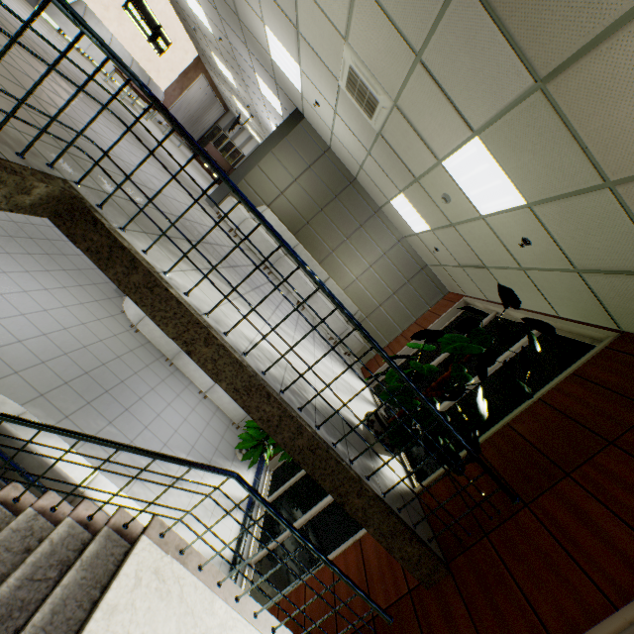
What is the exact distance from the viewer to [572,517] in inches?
110

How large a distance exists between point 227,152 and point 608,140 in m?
20.4

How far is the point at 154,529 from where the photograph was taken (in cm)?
300

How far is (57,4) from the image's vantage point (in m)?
1.69

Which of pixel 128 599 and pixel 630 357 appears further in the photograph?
pixel 630 357

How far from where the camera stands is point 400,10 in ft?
10.1

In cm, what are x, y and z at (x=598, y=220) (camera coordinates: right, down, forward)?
(265, -91, 298)

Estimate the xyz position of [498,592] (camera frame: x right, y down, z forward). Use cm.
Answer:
(158, 240, 276)

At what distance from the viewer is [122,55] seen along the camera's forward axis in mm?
10938

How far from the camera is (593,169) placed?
265 centimetres

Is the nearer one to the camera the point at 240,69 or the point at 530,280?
the point at 530,280

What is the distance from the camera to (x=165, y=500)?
5.39 metres

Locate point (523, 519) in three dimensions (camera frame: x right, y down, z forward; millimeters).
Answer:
(1999, 1961, 3068)

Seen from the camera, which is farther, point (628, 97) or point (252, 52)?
point (252, 52)

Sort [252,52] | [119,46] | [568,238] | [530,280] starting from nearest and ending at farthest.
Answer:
[568,238] < [530,280] < [252,52] < [119,46]

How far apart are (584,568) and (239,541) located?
18.0 ft

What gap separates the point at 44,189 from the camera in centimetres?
227

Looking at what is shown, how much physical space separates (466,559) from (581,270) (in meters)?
3.41

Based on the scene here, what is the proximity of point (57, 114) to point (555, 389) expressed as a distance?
5.57 metres

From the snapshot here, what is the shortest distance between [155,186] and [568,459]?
20.7ft

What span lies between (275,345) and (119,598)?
257cm

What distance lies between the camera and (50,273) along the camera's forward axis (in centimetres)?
709

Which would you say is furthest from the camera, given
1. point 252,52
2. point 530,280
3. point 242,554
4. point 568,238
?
point 252,52
